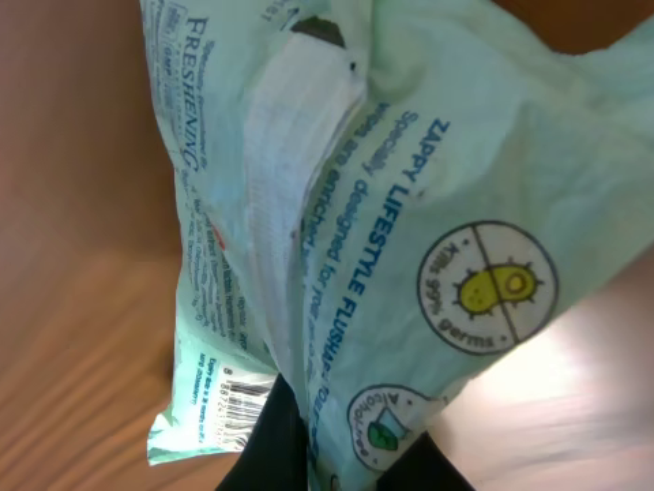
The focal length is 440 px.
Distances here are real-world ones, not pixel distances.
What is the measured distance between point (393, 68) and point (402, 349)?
41 mm

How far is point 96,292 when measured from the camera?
119mm

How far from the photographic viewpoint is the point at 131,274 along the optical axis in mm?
114

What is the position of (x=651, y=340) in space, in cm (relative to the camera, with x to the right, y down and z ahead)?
(6.6, 1.9, 8.9)

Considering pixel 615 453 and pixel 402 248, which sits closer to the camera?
pixel 402 248

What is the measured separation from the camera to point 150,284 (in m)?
0.113

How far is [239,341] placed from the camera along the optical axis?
0.104 meters

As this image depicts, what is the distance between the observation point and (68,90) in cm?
9.9

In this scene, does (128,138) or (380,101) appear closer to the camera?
(380,101)

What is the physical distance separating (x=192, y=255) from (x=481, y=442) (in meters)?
0.083

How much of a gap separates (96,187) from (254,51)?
0.195 feet

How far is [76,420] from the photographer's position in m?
0.140

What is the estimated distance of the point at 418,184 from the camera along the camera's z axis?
0.059m

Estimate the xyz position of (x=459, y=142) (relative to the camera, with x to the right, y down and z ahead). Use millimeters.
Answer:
(18, -14, 60)

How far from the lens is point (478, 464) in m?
0.111

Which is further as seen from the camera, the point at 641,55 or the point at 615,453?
the point at 615,453

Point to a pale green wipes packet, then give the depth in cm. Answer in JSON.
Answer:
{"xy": [359, 232], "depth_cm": 6.2}
